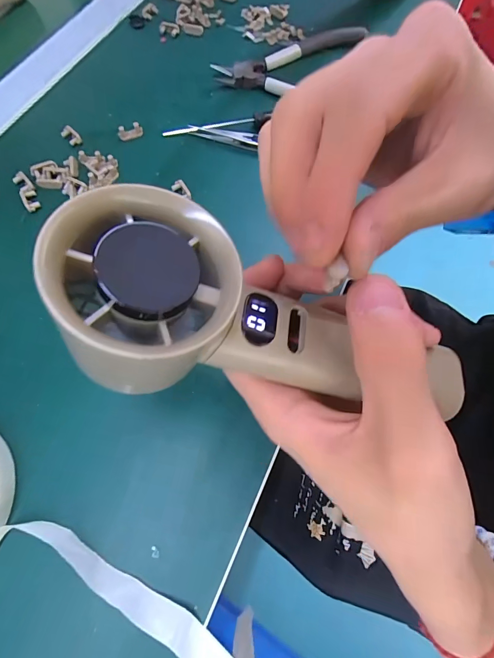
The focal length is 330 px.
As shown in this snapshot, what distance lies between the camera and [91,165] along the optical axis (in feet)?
0.84

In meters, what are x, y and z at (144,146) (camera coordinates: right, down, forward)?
(-0.085, -0.152, 0.278)

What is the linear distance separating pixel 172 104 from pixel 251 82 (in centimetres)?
7.2

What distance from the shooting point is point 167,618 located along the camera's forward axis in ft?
0.51

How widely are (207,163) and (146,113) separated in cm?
6.8

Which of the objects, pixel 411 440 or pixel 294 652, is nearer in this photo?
pixel 411 440

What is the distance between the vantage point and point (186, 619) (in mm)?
159

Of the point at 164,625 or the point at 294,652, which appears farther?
the point at 294,652

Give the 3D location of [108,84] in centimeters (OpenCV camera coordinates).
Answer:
(-12.2, -21.7, 29.6)

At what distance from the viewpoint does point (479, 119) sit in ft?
0.37

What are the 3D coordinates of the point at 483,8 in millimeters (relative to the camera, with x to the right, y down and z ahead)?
(834, -1133, 1180)

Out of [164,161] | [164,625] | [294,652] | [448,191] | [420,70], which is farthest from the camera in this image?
[294,652]

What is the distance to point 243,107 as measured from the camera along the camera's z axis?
0.950ft

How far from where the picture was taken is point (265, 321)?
0.402ft

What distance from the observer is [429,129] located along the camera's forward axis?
117mm

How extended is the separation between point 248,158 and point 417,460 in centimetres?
25.9

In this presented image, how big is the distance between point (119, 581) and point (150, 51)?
417 mm

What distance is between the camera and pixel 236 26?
334 mm

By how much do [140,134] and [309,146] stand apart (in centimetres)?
22.4

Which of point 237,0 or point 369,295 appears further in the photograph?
point 237,0

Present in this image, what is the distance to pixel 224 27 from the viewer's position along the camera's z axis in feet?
1.09

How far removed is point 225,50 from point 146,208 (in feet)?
0.98

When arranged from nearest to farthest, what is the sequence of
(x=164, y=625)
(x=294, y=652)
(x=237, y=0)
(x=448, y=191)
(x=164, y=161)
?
1. (x=448, y=191)
2. (x=164, y=625)
3. (x=164, y=161)
4. (x=237, y=0)
5. (x=294, y=652)
